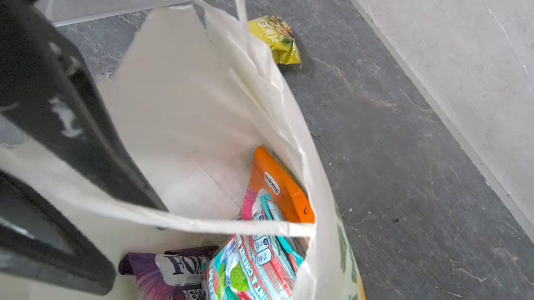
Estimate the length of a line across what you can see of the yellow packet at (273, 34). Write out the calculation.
True size ≈ 9.5 cm
Edge pixels: (259, 17), (298, 63)
Size in pixels = √((298 − 259)² + (63 − 17)²) = 60 px
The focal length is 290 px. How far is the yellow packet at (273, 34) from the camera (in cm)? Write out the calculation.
Depth = focal length × true size / size in pixels = 290 × 9.5 / 60 = 45.9 cm
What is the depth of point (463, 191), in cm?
43.1
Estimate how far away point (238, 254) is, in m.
0.215
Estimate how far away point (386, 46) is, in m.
0.554
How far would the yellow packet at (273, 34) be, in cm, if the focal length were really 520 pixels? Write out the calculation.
Depth = focal length × true size / size in pixels = 520 × 9.5 / 60 = 82.3 cm
